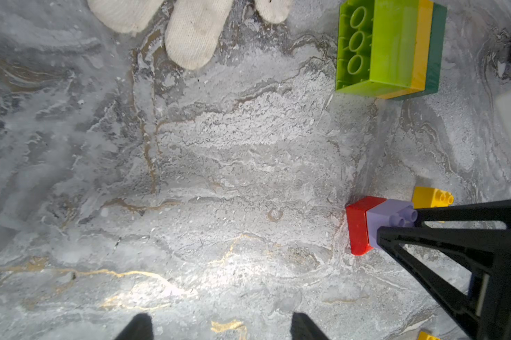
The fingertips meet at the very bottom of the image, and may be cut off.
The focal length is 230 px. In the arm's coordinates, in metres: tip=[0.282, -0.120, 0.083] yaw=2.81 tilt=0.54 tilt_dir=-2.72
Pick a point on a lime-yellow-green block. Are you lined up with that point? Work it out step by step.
Lime-yellow-green block: pixel (377, 23)
Going straight down, the gripper lands at: (181, 262)
Offset right in the image ≈ 0.139 m
Offset up in the image ≈ 0.158 m
Image right, in the arm's axes = (cos(yaw), sin(yaw)) = (cos(2.81), sin(2.81)) = (-0.946, 0.326)
Image up, in the arm's axes = (-sin(yaw), cos(yaw)) = (-0.326, -0.946)
Move = offset right * image right + offset up * image up = 0.139 * (-0.946, 0.326) + 0.158 * (-0.326, -0.946) = (-0.183, -0.104) m
Target = tip + move = (0.282, -0.120) + (-0.183, -0.104) = (0.099, -0.224) m
Distance to move = sqrt((-0.183)^2 + (-0.104)^2) = 0.210 m
Lined up (within 0.02 m)? 0.210 >= 0.02, so no
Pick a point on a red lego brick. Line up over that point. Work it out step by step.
Red lego brick: pixel (356, 210)
Going straight down, the gripper lands at: (181, 262)
Offset right in the image ≈ 0.159 m
Offset up in the image ≈ 0.025 m
Image right, in the arm's axes = (cos(yaw), sin(yaw)) = (cos(2.81), sin(2.81)) = (-0.946, 0.326)
Image up, in the arm's axes = (-sin(yaw), cos(yaw)) = (-0.326, -0.946)
Move = offset right * image right + offset up * image up = 0.159 * (-0.946, 0.326) + 0.025 * (-0.326, -0.946) = (-0.159, 0.028) m
Target = tip + move = (0.282, -0.120) + (-0.159, 0.028) = (0.123, -0.092) m
Distance to move = sqrt((-0.159)^2 + 0.028^2) = 0.161 m
Lined up before the move (within 0.02 m)? 0.161 >= 0.02, so no
